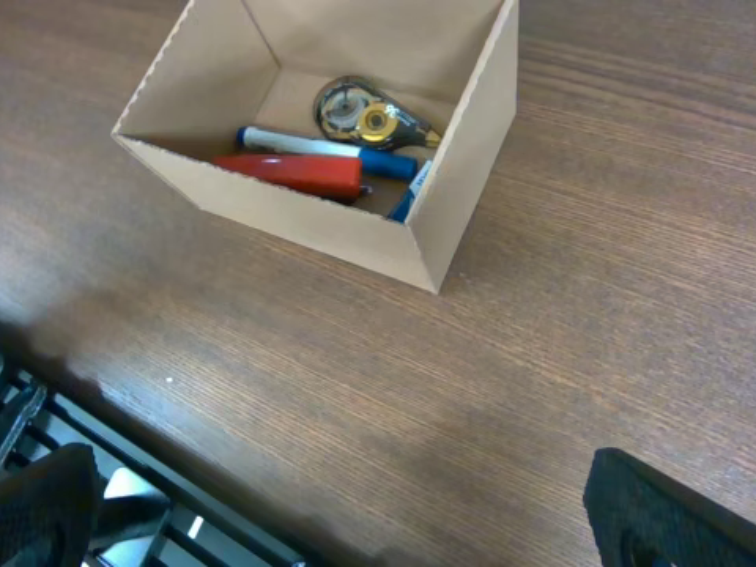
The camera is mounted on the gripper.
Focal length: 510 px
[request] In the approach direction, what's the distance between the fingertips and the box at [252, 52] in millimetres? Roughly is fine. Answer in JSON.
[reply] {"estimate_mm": 331}
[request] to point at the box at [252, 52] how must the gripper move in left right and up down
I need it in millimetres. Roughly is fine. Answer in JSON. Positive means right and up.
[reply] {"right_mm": -69, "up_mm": 69}
